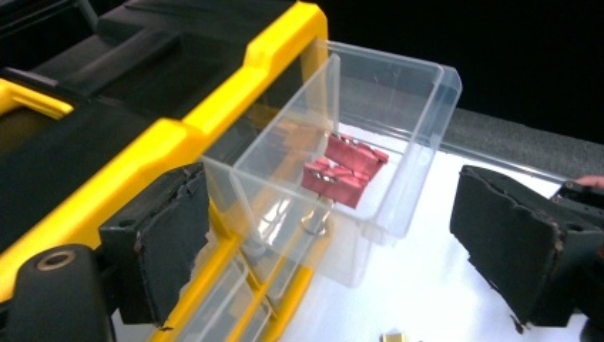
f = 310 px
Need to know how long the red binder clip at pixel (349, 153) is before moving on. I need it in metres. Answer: approximately 0.042 metres
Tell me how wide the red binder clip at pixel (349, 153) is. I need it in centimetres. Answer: approximately 2.0 centimetres
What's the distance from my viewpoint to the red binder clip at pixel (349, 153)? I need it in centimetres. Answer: approximately 22.4 centimetres
